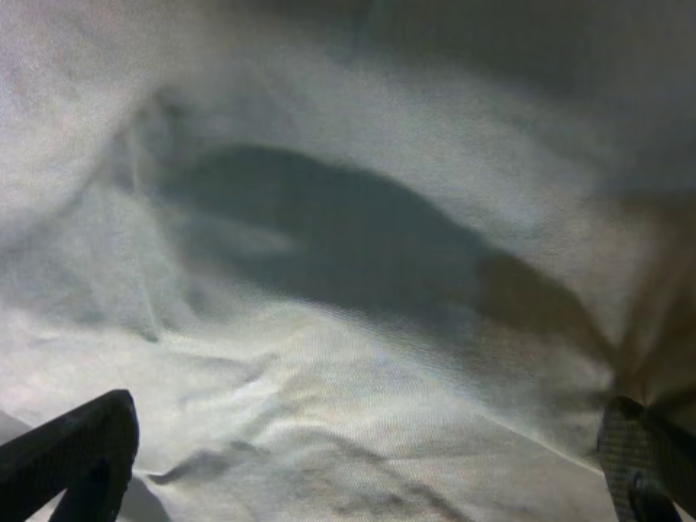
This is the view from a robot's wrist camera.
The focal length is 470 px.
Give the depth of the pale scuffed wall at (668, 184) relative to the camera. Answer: Not in view.
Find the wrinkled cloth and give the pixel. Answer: (345, 218)
